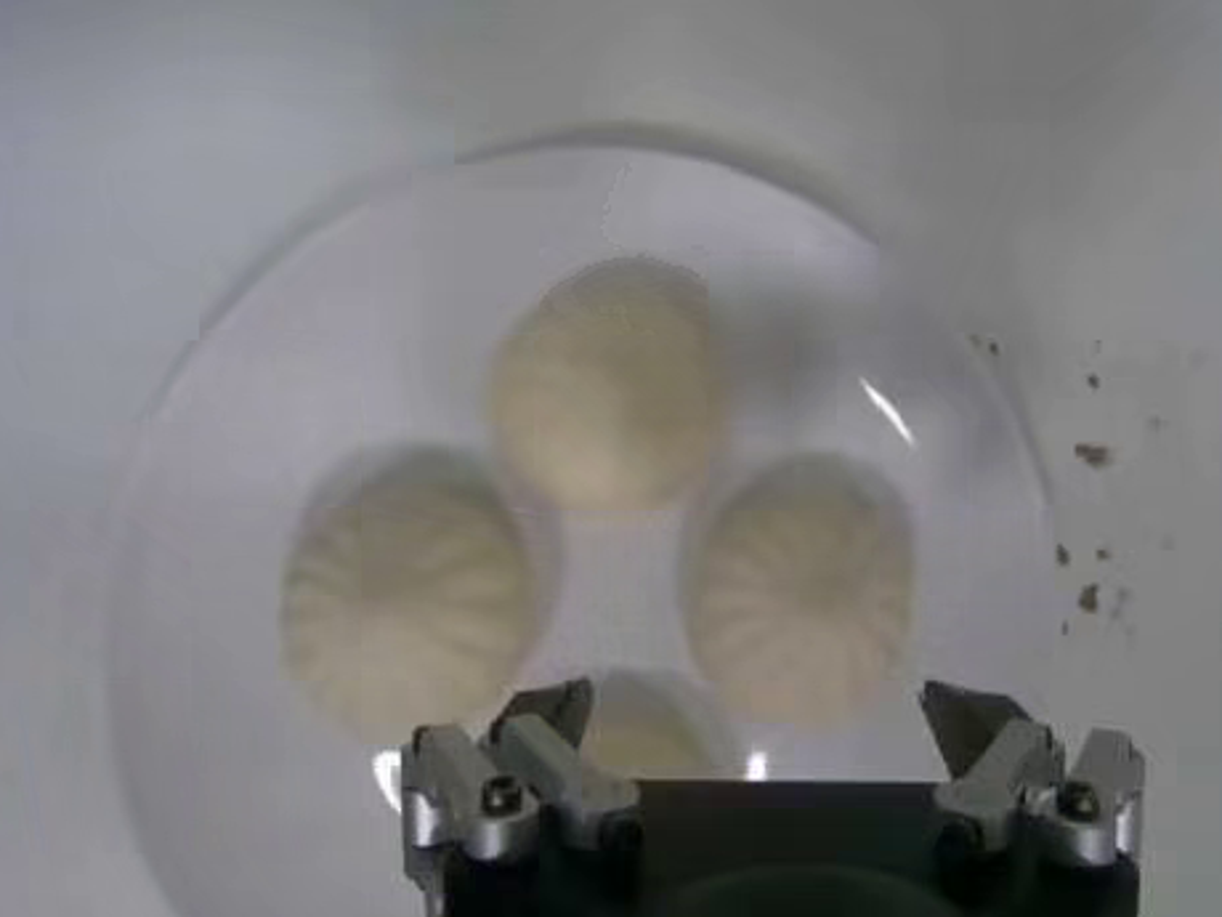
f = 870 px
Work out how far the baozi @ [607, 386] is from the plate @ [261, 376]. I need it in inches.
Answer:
The estimated distance from the plate @ [261, 376] to the baozi @ [607, 386] is 4.3 inches.
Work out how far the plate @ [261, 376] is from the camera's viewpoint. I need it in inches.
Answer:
The distance from the camera to the plate @ [261, 376] is 10.9 inches.
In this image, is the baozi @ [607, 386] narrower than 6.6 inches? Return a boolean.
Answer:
true
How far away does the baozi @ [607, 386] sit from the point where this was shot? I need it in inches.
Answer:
In camera coordinates, the baozi @ [607, 386] has a depth of 11.9 inches.
